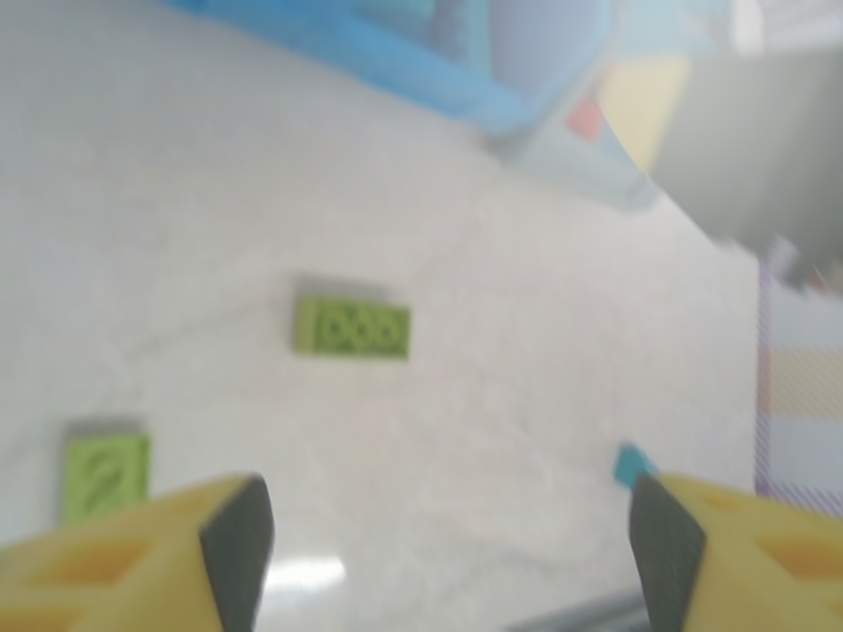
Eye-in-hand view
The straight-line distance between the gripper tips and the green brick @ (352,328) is 22 cm.
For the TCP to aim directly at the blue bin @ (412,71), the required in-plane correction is 2 cm to the left and 5 cm up.
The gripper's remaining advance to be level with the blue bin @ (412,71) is 25 cm.
